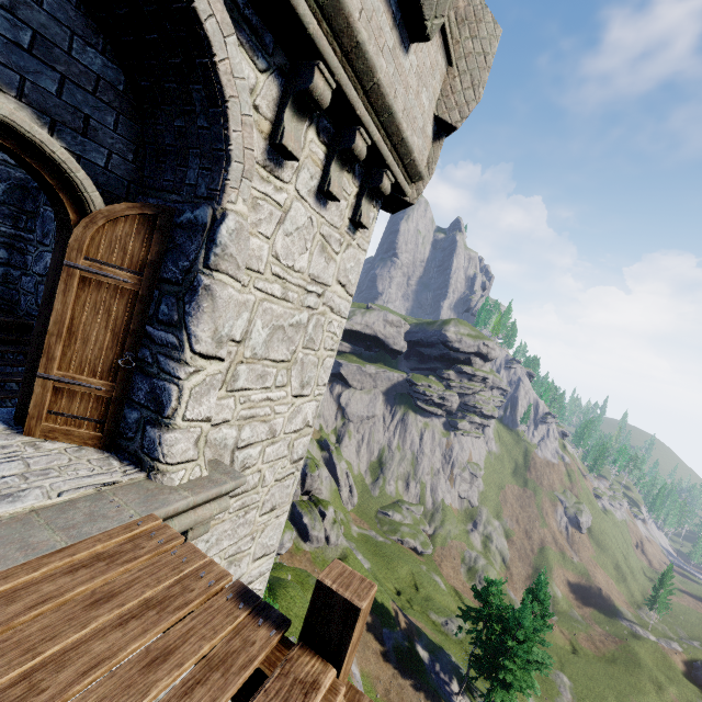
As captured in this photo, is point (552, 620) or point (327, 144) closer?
point (327, 144)

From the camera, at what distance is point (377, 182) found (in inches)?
208

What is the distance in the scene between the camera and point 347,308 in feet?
20.4

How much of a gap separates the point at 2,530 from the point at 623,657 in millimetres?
86676

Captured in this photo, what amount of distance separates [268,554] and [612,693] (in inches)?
2884

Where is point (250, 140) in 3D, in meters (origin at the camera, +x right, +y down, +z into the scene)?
(-0.95, -1.99, 3.33)

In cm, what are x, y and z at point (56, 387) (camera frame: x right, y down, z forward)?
(-300, 37, 358)

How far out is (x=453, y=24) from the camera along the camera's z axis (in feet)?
18.0

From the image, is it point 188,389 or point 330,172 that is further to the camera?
point 330,172

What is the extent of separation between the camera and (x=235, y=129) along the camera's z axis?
3150 mm

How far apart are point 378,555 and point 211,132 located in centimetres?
6379

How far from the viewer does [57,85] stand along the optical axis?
9.95 ft

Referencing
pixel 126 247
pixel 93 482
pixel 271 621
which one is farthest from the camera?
pixel 126 247

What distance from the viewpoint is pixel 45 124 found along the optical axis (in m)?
3.04

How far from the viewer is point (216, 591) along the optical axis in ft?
8.28

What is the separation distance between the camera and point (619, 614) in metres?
68.6

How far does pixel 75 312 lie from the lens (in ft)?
11.5

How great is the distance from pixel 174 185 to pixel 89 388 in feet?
7.42

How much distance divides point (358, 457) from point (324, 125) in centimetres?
7543

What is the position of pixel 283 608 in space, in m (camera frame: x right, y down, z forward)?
(-4.41, 16.83, 22.97)

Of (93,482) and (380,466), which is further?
(380,466)

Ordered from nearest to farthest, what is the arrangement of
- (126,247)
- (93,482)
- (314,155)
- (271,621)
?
(271,621), (93,482), (126,247), (314,155)

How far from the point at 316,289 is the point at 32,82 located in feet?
11.1
